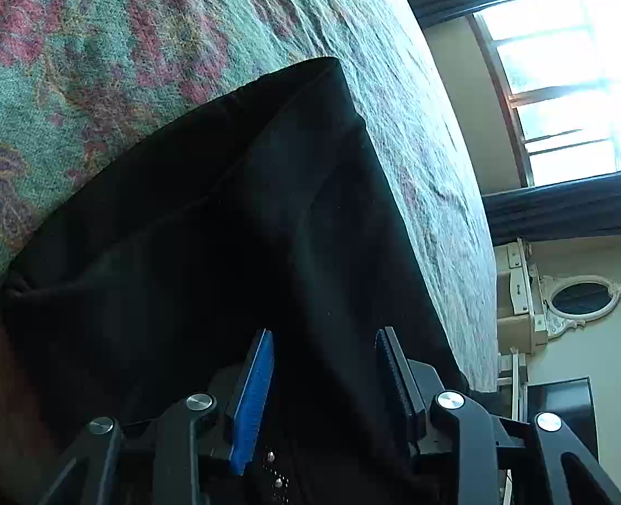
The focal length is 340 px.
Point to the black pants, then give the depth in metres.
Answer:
(213, 237), 0.134 metres

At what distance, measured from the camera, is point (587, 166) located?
2.672 meters

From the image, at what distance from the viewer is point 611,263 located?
2534 mm

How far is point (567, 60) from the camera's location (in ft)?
7.293

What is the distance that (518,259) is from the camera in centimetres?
279.5

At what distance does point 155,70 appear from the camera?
118mm

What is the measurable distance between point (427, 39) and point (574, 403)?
10.727 feet

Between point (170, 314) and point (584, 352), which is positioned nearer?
point (170, 314)

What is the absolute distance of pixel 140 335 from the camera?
4.05 inches

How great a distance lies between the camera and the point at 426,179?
513 millimetres

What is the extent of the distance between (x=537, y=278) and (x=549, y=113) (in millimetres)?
1707

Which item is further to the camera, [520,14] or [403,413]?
[520,14]

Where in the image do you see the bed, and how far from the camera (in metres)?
(103,21), 0.090 metres

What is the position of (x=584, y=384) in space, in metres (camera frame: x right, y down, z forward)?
(1.934, 0.947, 1.668)

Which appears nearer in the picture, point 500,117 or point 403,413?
point 403,413

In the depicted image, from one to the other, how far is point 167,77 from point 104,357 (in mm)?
115

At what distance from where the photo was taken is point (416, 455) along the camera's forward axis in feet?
0.205

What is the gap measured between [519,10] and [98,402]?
3.765m

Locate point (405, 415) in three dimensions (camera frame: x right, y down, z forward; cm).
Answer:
(2.3, 4.0, 7.4)
